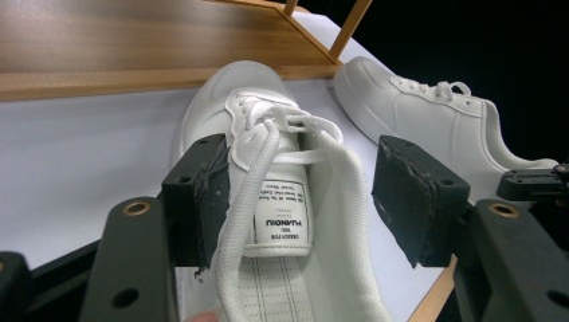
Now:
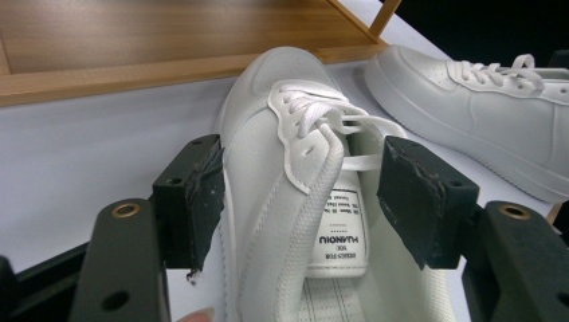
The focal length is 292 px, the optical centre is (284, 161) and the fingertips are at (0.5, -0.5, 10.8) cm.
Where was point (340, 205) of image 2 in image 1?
[286, 194]
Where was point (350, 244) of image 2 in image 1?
[294, 227]
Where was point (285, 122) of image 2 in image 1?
[237, 120]
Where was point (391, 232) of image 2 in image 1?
[329, 216]
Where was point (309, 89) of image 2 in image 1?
[263, 95]
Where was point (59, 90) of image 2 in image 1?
[25, 91]
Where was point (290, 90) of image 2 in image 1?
[245, 95]
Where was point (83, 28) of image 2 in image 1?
[53, 36]
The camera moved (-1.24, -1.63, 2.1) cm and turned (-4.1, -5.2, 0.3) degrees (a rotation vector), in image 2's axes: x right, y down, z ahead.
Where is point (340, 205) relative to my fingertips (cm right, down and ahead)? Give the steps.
In image 1: (286, 194)
Lens distortion: small
Without the rotation = (286, 194) rotated by (4.1, 5.2, -0.3) degrees = (313, 173)
Parallax in y = 173 - 205 = -32 px
Pixels from centre = 173 - 161 = 12 px
Depth = (focal length * move down - pixels from centre * move ahead) / parallax = (292 * (-1.63) - 12 * 2.1) / (-32) = (-475.96 - 25.2) / (-32) = -501.16 / (-32) = 15.7 cm
Right of the camera = (x - centre x) * depth / focal length = (340 - 284) * 15.7 / 292 = 3.0 cm
Down from the camera = (y - centre y) * depth / focal length = (205 - 161) * 15.7 / 292 = 2.4 cm
Offset = (right, down, depth) - fingertips = (3.0, 2.4, 15.7) - (0.5, -0.5, 10.8) = (2.5, 2.9, 4.9) cm
Between the fingers? no
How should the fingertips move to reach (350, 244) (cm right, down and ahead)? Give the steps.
In image 1: (294, 227)
Lens distortion: small
Without the rotation = (294, 227) rotated by (4.1, 5.2, -0.3) degrees = (321, 206)
Parallax in y = 206 - 244 = -38 px
Pixels from centre = 206 - 161 = 45 px
Depth = (focal length * move down - pixels from centre * move ahead) / parallax = (292 * (-1.63) - 45 * 2.1) / (-38) = (-475.96 - 94.5) / (-38) = -570.46 / (-38) = 15.0 cm
Right of the camera = (x - centre x) * depth / focal length = (350 - 284) * 15.0 / 292 = 3.4 cm
Down from the camera = (y - centre y) * depth / focal length = (244 - 161) * 15.0 / 292 = 4.3 cm
Offset = (right, down, depth) - fingertips = (3.4, 4.3, 15.0) - (0.5, -0.5, 10.8) = (2.9, 4.8, 4.2) cm
Between the fingers? no
